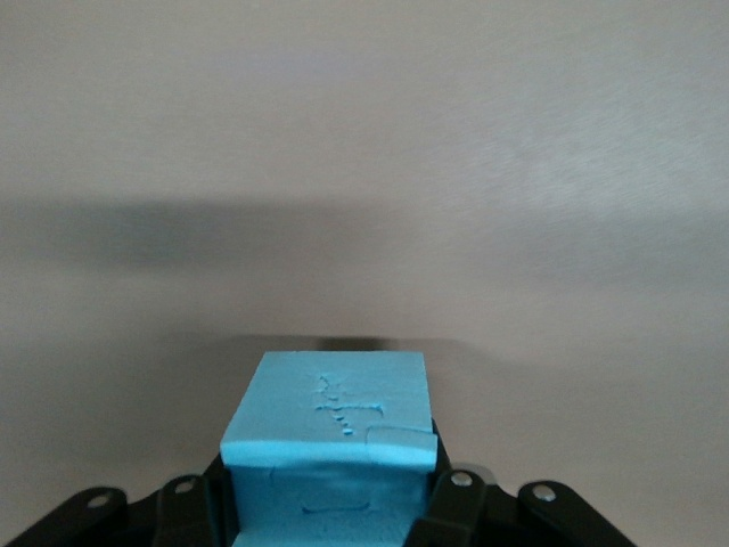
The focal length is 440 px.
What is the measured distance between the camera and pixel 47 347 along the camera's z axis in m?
0.210

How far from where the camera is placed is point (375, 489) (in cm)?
11.8

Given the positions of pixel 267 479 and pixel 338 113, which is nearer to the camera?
pixel 267 479

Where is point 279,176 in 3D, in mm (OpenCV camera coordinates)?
(-38, -43, 191)

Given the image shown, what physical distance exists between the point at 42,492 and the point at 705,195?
0.342 metres

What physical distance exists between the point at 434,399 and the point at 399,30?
0.160 metres

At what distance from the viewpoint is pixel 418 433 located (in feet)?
0.403

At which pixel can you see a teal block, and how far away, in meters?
[329,440], 0.118 meters

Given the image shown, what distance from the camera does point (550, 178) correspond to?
7.26 inches

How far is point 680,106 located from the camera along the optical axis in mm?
177

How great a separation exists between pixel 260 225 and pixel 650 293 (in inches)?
6.81

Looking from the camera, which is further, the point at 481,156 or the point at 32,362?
the point at 32,362

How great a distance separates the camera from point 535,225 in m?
0.188

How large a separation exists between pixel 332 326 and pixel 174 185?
0.094 metres

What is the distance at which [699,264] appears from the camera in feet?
0.612

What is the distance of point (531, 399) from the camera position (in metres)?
0.201

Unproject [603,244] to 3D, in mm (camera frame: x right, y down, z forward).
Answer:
(101, -13, 188)

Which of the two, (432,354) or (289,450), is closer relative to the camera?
(289,450)
